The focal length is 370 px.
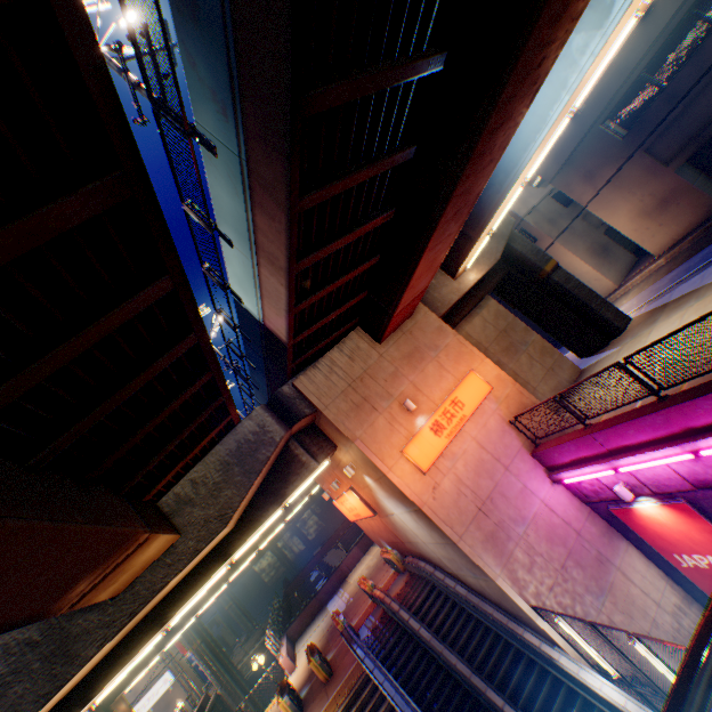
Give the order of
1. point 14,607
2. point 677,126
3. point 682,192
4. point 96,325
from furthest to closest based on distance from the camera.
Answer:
point 682,192 > point 677,126 > point 14,607 > point 96,325

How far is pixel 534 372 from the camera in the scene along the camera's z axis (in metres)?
18.6

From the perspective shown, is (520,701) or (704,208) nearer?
(520,701)

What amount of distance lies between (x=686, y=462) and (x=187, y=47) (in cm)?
1347

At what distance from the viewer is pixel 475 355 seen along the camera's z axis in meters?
14.9

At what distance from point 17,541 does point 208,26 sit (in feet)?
23.5

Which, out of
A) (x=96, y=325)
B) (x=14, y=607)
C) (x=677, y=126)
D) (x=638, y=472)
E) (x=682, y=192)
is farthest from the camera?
(x=682, y=192)

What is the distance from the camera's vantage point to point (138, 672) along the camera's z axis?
20.6 meters

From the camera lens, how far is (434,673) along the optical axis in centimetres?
1274

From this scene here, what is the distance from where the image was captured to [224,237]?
9.15m

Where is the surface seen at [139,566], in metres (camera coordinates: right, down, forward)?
(-5.87, 5.71, 9.86)

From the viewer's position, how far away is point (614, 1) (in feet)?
27.5

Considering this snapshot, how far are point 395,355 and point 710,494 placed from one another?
9525 millimetres

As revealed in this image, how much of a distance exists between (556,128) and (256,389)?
52.4ft

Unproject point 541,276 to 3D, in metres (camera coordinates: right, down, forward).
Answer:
(9.67, -4.14, 19.15)

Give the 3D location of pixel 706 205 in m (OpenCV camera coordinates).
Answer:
(20.64, -8.84, 21.68)

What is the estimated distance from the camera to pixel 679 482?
377 inches

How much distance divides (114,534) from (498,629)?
41.4 ft

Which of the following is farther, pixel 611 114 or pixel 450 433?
pixel 611 114

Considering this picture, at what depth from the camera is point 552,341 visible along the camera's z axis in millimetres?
32862

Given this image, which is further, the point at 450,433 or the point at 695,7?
the point at 695,7

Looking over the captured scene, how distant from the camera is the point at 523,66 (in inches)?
240

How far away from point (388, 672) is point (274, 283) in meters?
14.1
